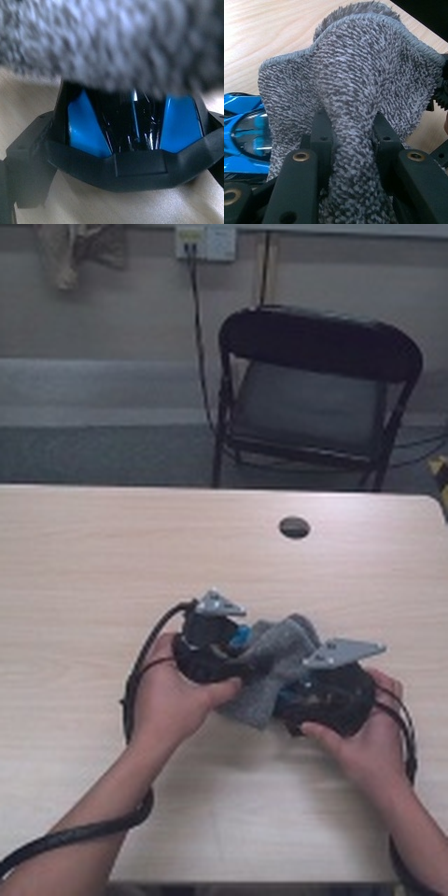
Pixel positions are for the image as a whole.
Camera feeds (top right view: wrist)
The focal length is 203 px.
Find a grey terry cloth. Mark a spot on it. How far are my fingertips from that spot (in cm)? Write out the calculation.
Where the fingertips would meet: pixel (344, 125), depth ≈ 11.4 cm
Grey terry cloth: pixel (354, 93), depth ≈ 8.5 cm
Ahead = object depth − fingertip depth = 8.5 − 11.4 = -2.9 cm
Right of the fingertips ≈ 0.2 cm
Down from the fingertips ≈ -1.5 cm
Straight-line distance = √(ahead² + right² + down²) = √((-2.9)² + 0.2² + (-1.5)²) = 3.3 cm
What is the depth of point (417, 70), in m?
0.112
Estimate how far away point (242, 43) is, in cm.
21.3
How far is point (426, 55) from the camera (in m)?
0.112
